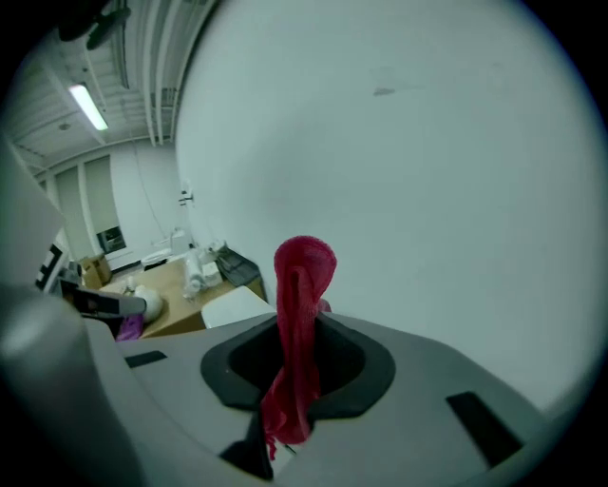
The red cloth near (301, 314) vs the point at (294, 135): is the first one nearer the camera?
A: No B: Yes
B
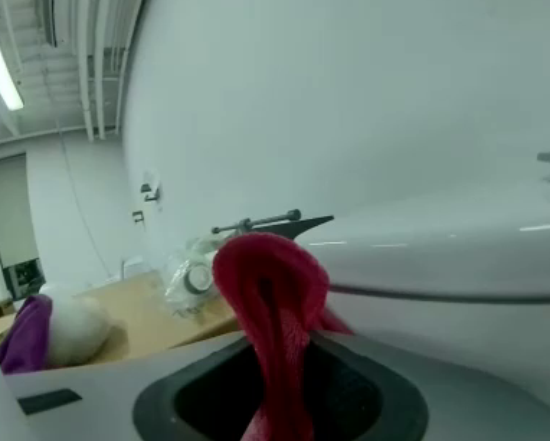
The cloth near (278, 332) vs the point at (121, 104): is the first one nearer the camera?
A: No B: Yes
B
